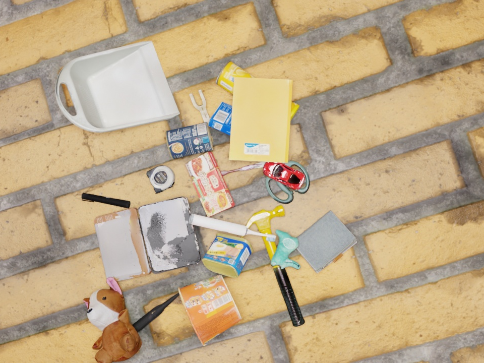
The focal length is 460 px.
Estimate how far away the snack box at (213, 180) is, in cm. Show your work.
Endpoints: (197, 156), (221, 211)
True size ≈ 15.3 cm
Apparent size = √((221 - 197)² + (211 - 156)²) = 60 px
Distance = focal length · true size / apparent size = 460 · 15.3 / 60 = 117.3 cm
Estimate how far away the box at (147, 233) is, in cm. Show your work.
Endpoints: (99, 250), (194, 229)
True size ≈ 24.7 cm
Apparent size = √((194 - 99)² + (250 - 229)²) = 97 px
Distance = focal length · true size / apparent size = 460 · 24.7 / 97 = 117.1 cm
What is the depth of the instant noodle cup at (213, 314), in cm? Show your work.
Endpoints: (198, 282), (222, 333)
True size ≈ 13.7 cm
Apparent size = √((222 - 198)² + (333 - 282)²) = 56 px
Distance = focal length · true size / apparent size = 460 · 13.7 / 56 = 112.5 cm
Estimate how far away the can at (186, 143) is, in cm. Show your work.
Endpoints: (167, 146), (212, 136)
True size ≈ 11.6 cm
Apparent size = √((212 - 167)² + (146 - 136)²) = 46 px
Distance = focal length · true size / apparent size = 460 · 11.6 / 46 = 116.0 cm
